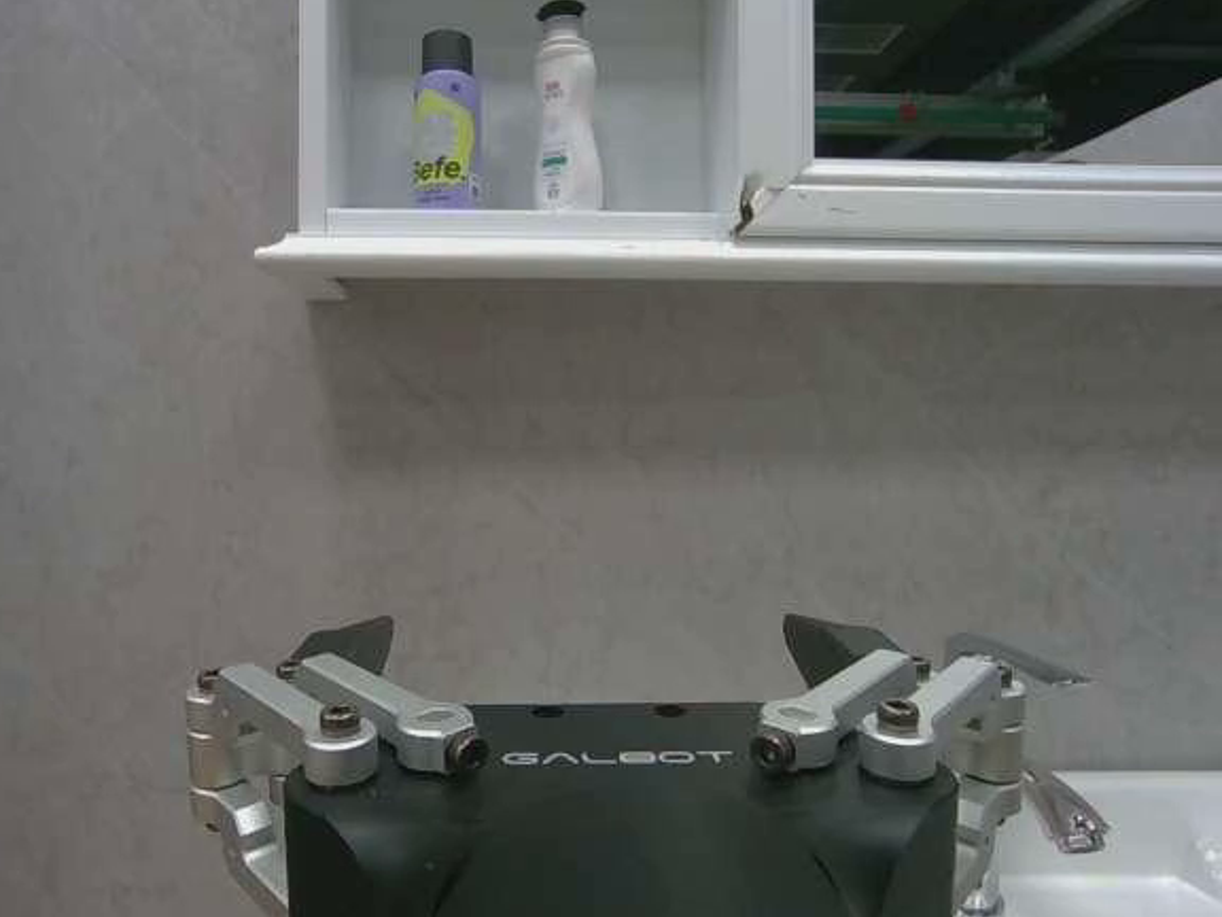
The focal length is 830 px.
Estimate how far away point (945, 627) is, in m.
0.628
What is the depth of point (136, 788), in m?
0.620
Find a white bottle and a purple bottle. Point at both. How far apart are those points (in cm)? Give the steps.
White bottle: pixel (565, 79), depth ≈ 54.7 cm
Purple bottle: pixel (442, 122), depth ≈ 53.5 cm
Difference across the image ≈ 8.6 cm
Depth difference = 54.7 - 53.5 = 1.2 cm
Distance = √(difference across the image² + depth difference²) = √(8.6² + 1.2²) = 8.7 cm
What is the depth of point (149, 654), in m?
0.619
